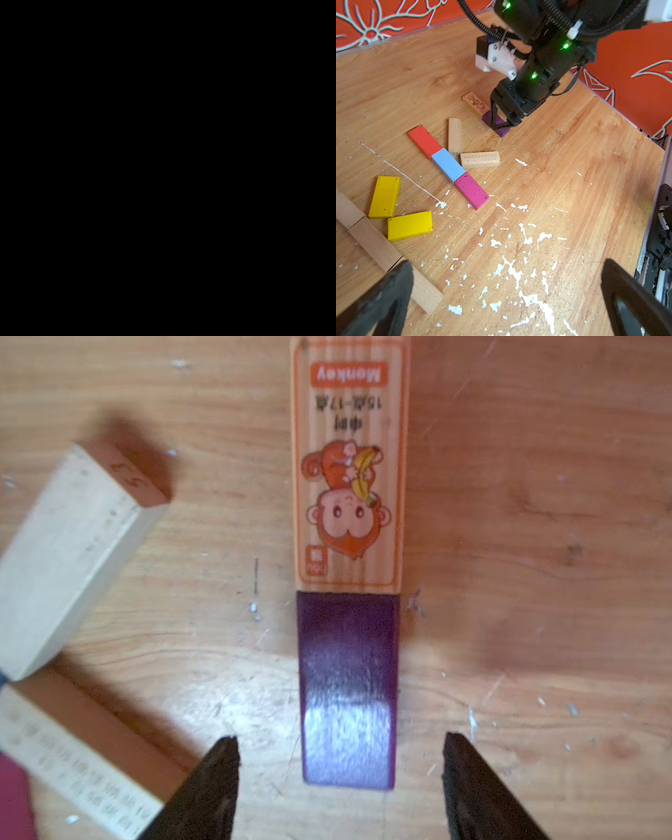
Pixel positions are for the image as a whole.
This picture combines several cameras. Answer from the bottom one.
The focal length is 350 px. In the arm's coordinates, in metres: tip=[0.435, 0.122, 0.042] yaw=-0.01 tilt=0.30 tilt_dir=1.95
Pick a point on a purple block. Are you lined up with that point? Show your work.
Purple block: pixel (348, 684)
Going straight down, the gripper lands at: (347, 738)
Error right in the image ≈ 0.000 m
Error up in the image ≈ 0.016 m
Image right, in the arm's axes = (cos(yaw), sin(yaw)) = (cos(-0.01), sin(-0.01)) = (1.000, -0.010)
Image up, in the arm's axes = (-sin(yaw), cos(yaw)) = (0.010, 1.000)
Move = error right × image right + error up × image up = 0.000 × (1.000, -0.010) + 0.016 × (0.010, 1.000) = (0.000, 0.016) m
Target = tip + move = (0.435, 0.122) + (0.000, 0.016) = (0.435, 0.138) m
Distance to move = √(0.000² + 0.016²) = 0.016 m
Lined up (within 0.02 m)? 0.016 < 0.02, so yes
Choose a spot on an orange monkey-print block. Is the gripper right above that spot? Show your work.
Orange monkey-print block: pixel (349, 461)
Going straight down, the gripper lands at: (347, 738)
Error right in the image ≈ 0.000 m
Error up in the image ≈ 0.072 m
Image right, in the arm's axes = (cos(yaw), sin(yaw)) = (cos(-0.01), sin(-0.01)) = (1.000, -0.010)
Image up, in the arm's axes = (-sin(yaw), cos(yaw)) = (0.010, 1.000)
Move = error right × image right + error up × image up = 0.000 × (1.000, -0.010) + 0.072 × (0.010, 1.000) = (0.001, 0.072) m
Target = tip + move = (0.435, 0.122) + (0.001, 0.072) = (0.436, 0.194) m
Distance to move = √(0.001² + 0.072²) = 0.072 m
Lined up (within 0.02 m)? 0.072 ≥ 0.02, so no
